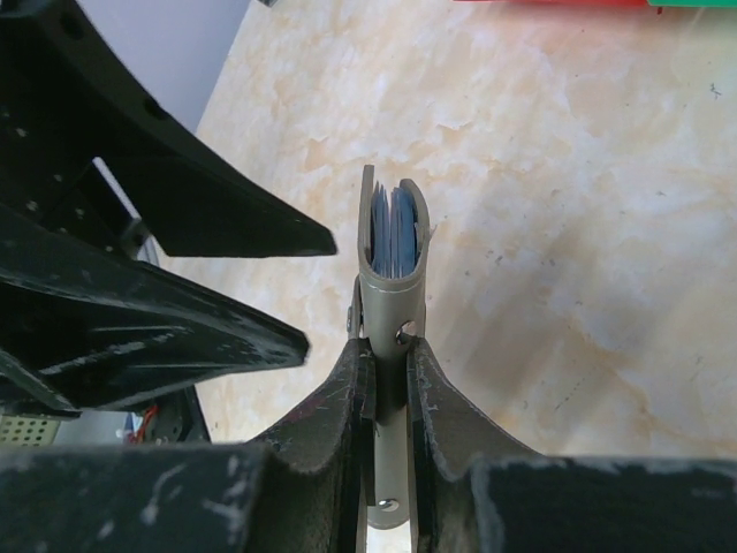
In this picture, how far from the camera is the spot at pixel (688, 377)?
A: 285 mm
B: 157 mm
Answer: B
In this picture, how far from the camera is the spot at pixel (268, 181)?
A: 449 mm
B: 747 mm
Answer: A
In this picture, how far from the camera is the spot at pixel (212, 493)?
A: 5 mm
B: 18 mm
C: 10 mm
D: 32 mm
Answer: D
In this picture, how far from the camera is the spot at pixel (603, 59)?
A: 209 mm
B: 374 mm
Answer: A
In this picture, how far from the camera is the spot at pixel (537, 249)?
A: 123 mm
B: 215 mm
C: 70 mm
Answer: B
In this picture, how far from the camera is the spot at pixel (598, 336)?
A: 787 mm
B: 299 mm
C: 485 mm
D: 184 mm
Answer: D
